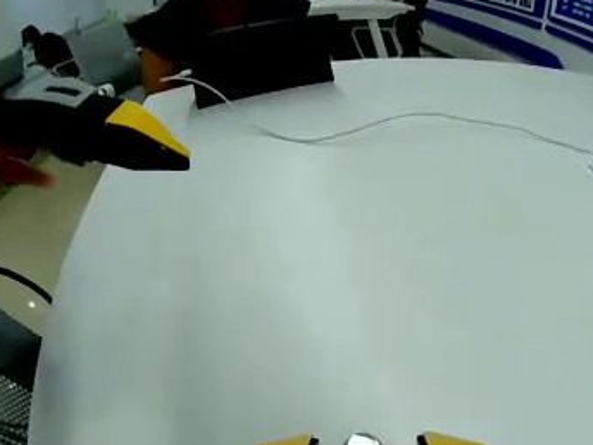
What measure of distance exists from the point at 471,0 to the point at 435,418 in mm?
3821

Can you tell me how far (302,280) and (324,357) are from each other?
2.48 inches

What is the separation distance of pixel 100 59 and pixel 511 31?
3062 millimetres

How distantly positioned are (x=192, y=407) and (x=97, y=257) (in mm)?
182

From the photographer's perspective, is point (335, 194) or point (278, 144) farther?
point (278, 144)

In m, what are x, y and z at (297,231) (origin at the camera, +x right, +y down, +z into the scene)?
(0.001, 0.007, 0.288)

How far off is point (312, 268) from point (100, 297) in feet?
0.57

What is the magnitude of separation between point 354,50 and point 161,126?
230.0 cm

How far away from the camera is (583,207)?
10.98 inches

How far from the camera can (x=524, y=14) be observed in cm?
215.4

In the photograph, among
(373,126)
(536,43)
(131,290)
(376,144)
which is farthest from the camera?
(536,43)

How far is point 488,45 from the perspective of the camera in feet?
9.07

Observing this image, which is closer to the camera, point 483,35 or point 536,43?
point 536,43

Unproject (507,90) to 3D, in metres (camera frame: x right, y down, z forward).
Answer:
(0.362, -0.251, 0.542)

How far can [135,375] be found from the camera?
202 millimetres

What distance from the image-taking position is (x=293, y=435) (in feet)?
0.54

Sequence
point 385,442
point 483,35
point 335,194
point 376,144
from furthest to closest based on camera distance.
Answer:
1. point 483,35
2. point 376,144
3. point 335,194
4. point 385,442

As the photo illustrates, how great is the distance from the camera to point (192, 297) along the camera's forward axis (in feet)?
0.81

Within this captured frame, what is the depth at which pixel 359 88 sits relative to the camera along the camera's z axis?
0.54 m

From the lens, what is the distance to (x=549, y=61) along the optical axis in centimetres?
206.9

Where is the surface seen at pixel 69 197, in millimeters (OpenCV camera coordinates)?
(-1491, -206, 2036)

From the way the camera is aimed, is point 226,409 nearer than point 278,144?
Yes

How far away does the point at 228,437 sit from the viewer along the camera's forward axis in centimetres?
16.7
